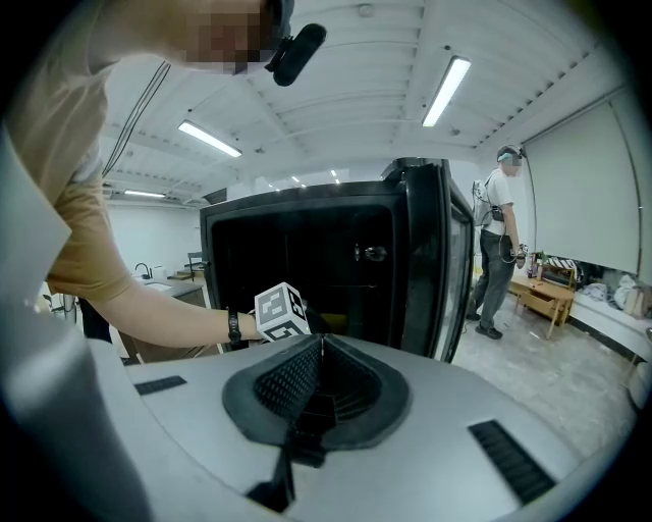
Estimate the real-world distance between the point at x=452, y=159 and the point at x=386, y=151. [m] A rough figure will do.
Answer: about 1.5 m
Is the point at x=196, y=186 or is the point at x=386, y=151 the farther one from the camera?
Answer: the point at x=196, y=186
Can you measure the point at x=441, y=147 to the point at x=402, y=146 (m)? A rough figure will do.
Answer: about 0.9 m
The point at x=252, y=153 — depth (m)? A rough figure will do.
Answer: about 2.7 m
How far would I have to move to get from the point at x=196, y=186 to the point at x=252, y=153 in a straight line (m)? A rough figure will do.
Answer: about 2.6 m
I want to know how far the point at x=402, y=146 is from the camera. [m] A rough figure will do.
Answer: about 2.5 m
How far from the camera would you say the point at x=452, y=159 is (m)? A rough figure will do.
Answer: about 2.4 m
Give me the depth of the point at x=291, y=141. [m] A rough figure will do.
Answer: about 2.4 m
